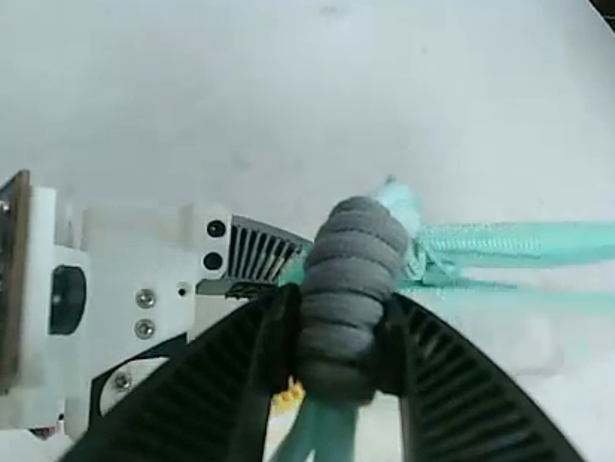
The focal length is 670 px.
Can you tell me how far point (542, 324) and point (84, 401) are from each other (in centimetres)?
31.2

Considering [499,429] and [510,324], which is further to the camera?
[510,324]

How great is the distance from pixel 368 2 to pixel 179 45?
0.470 ft

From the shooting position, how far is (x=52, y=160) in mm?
393

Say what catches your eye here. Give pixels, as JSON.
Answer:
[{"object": "teal loop strap", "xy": [574, 264]}]

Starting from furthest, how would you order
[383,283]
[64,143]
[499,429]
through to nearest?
[64,143] > [383,283] > [499,429]

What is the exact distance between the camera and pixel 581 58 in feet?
1.66

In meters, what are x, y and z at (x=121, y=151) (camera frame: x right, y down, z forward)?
(-0.109, -0.047, 0.404)

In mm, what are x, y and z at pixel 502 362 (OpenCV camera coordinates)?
(118, 80, 401)

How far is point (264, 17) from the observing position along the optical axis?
18.09 inches

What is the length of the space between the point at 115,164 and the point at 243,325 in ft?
0.97

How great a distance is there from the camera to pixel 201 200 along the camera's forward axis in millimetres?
402

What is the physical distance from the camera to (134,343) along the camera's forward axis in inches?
7.59

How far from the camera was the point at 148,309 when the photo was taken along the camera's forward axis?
19.7 cm

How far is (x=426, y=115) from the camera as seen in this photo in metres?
0.46

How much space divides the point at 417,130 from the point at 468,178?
0.05 meters

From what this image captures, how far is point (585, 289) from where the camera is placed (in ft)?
1.42
